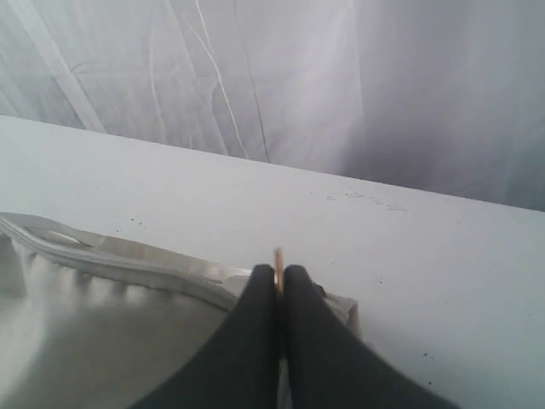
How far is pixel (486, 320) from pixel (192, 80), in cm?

50.6

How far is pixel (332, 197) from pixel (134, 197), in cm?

26.0

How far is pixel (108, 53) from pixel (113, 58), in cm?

1.1

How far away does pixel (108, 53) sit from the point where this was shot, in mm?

696

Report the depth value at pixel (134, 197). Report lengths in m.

0.559

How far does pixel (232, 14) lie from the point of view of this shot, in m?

0.540

